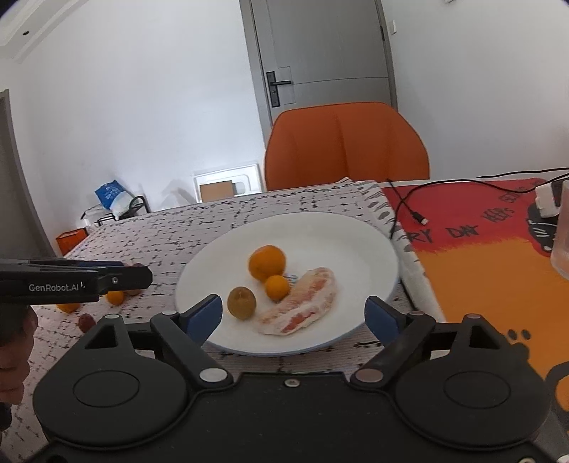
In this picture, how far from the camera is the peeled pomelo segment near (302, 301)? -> about 21 cm
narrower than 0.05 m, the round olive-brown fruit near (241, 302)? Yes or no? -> yes
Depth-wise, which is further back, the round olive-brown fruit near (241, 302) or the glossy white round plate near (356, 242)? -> the glossy white round plate
